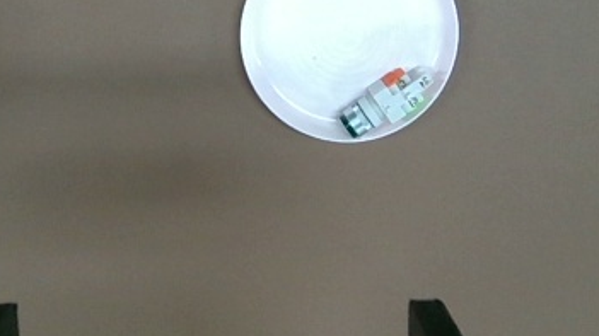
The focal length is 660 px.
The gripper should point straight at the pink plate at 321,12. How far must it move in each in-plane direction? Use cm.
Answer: 7.0 right and 6.5 up
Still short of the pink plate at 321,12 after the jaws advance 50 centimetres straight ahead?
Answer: No.
